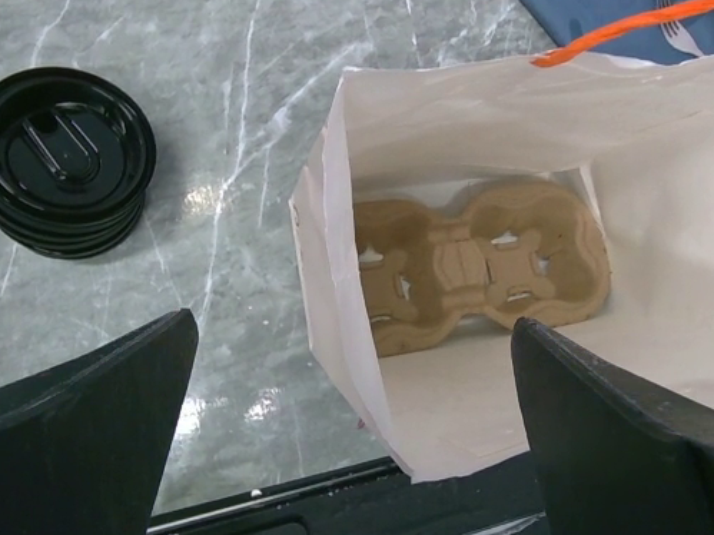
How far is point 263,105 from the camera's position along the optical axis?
0.410 m

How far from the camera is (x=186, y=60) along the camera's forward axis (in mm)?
401

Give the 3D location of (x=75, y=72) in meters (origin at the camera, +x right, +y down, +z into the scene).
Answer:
(-0.158, -0.109, 0.314)

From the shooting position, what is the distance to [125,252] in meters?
0.393

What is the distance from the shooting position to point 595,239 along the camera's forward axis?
1.300 ft

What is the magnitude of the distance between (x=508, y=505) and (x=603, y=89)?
0.346 m

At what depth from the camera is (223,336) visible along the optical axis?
404mm

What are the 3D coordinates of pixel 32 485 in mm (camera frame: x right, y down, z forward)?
(-46, 31, 81)

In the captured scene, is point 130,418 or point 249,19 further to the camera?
point 249,19

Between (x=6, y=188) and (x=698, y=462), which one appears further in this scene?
(x=6, y=188)

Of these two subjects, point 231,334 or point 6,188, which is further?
point 231,334

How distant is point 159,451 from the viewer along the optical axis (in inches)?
5.01

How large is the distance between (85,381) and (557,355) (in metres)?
0.088

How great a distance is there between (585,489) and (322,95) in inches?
14.51

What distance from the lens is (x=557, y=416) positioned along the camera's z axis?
11.1 centimetres

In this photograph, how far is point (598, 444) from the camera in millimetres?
91

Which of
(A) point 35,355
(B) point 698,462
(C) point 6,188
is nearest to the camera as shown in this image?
(B) point 698,462

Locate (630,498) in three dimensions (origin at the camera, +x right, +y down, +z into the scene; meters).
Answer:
(0.039, 0.033, 0.079)

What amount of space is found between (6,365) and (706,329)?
16.92 inches

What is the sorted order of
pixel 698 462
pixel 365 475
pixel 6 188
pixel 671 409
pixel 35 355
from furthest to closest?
pixel 365 475
pixel 35 355
pixel 6 188
pixel 671 409
pixel 698 462

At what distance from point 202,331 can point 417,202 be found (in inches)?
7.24

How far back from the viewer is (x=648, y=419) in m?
0.079

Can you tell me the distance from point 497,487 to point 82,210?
1.162 ft
